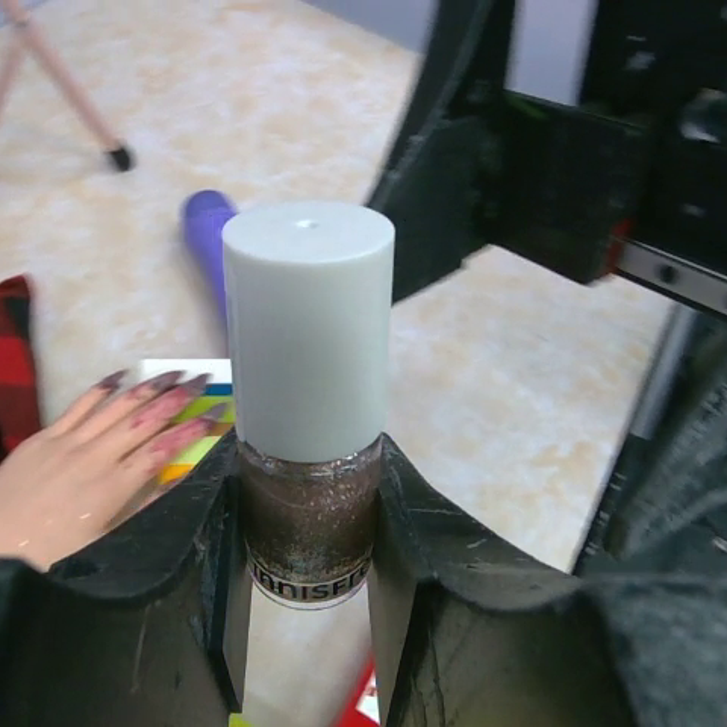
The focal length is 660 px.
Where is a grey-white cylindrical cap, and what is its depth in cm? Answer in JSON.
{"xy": [308, 249], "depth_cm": 8.1}
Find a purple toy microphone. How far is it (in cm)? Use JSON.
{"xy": [209, 211], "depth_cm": 49.8}
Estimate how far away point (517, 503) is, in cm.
44.8
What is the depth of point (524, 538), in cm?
43.5
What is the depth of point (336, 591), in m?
0.11
